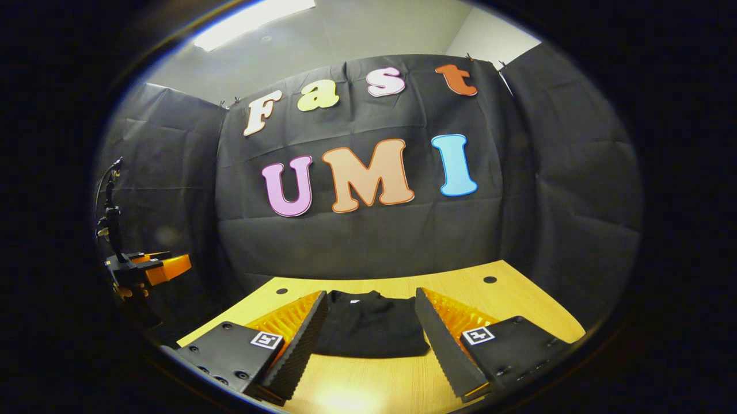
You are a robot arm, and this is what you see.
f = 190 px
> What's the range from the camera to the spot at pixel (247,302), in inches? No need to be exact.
25 inches from the camera.
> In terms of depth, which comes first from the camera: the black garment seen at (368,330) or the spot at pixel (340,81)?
It's the black garment seen at (368,330).
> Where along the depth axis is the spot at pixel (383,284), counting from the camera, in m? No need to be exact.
It's about 0.75 metres away.
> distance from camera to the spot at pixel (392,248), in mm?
Its depth is about 809 millimetres.
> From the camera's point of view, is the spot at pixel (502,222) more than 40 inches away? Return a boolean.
False
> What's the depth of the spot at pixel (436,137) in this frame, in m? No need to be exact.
Close to 0.70 metres.
